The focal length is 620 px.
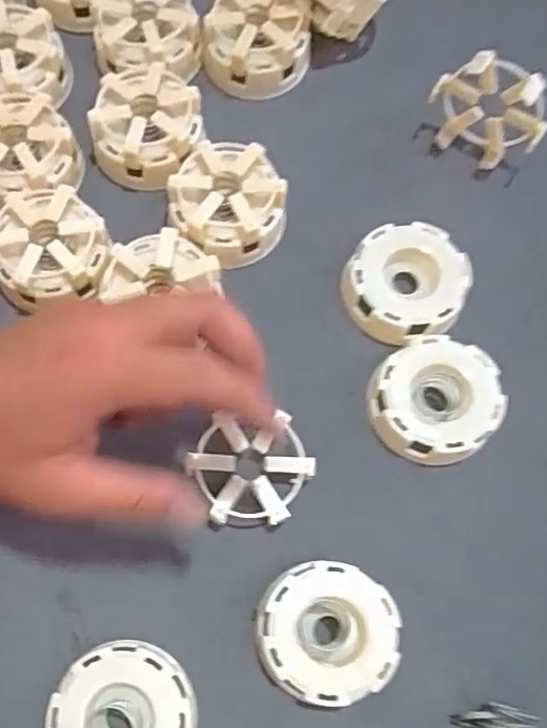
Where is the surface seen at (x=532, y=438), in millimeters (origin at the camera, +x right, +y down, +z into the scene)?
(137, 42, 340)

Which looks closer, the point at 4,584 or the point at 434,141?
the point at 4,584

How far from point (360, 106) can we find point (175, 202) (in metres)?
0.148

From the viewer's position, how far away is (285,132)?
0.429 m

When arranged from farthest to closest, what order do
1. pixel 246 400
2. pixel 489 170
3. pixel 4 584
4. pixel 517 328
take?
pixel 489 170
pixel 517 328
pixel 4 584
pixel 246 400

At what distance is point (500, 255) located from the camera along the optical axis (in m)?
0.389

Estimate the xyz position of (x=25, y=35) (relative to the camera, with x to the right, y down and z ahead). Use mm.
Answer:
(-152, -195, 395)

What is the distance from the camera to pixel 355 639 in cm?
27.4

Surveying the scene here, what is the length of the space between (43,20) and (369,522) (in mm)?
356

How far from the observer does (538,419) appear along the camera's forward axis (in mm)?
345

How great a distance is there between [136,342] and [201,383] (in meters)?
0.029

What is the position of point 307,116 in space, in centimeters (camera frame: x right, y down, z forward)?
(2.0, -15.7, 43.3)

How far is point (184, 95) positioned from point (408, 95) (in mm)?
141

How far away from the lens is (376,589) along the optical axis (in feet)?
0.936

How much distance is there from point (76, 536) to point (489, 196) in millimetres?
312

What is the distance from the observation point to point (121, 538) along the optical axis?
0.992 ft

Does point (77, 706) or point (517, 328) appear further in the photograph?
point (517, 328)

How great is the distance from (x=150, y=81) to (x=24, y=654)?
13.01 inches

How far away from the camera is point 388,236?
36.0 centimetres

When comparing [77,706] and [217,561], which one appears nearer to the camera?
[77,706]

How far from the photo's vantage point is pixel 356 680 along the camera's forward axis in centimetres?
26.7

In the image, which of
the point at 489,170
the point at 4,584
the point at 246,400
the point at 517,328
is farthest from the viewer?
the point at 489,170

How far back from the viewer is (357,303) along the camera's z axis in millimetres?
355
